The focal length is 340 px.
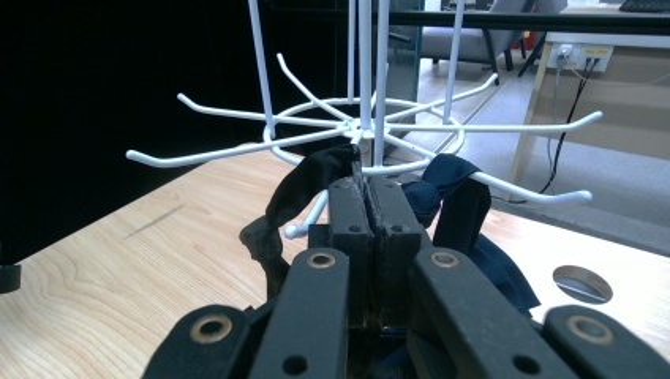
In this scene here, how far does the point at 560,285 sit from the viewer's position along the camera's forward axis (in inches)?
13.34

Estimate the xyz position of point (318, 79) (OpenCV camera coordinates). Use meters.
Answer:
(-0.062, -0.432, 1.356)

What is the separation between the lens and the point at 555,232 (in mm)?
400

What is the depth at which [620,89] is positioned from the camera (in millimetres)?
1110

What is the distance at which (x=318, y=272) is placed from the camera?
2.64 inches

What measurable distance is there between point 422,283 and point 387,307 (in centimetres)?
1.8

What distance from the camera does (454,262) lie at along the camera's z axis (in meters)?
0.070

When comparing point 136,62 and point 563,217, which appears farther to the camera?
point 563,217

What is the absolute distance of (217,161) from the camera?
0.592m

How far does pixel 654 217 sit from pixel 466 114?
4.153 ft

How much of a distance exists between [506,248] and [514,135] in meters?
1.966

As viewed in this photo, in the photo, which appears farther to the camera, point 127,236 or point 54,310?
point 127,236

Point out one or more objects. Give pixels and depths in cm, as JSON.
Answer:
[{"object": "dark cloth", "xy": [462, 213], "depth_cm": 14.9}]

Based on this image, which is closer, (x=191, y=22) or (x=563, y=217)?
(x=191, y=22)

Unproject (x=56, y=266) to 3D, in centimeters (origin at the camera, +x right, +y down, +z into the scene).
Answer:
(-32.4, 9.0, 39.6)

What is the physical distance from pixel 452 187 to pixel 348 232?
6.8 centimetres

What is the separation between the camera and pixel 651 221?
1.357 m

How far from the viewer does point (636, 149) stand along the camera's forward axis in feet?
3.861
